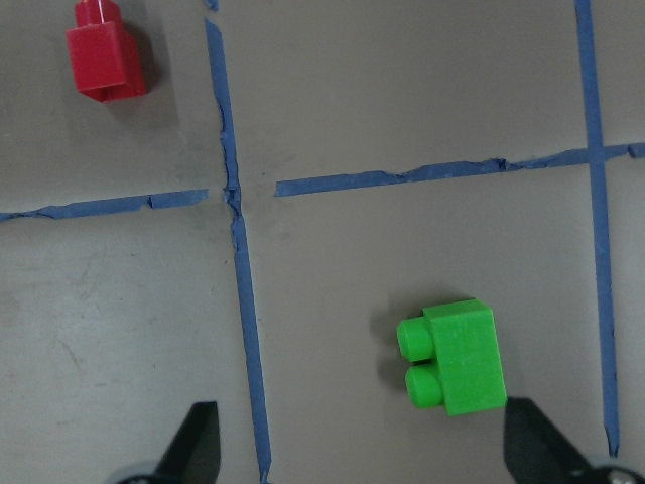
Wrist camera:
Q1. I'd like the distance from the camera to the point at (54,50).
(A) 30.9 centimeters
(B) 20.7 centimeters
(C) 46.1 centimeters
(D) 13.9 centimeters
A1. (A) 30.9 centimeters

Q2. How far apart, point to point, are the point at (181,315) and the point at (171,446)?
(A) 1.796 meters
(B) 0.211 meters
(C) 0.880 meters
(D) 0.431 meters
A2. (B) 0.211 meters

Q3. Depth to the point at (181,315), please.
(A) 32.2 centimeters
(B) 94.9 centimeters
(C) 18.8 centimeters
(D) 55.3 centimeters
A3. (A) 32.2 centimeters

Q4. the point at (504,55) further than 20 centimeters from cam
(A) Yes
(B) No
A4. (A) Yes

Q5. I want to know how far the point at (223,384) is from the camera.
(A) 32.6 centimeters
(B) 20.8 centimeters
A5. (A) 32.6 centimeters

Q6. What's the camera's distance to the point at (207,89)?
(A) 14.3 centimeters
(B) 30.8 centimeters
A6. (B) 30.8 centimeters

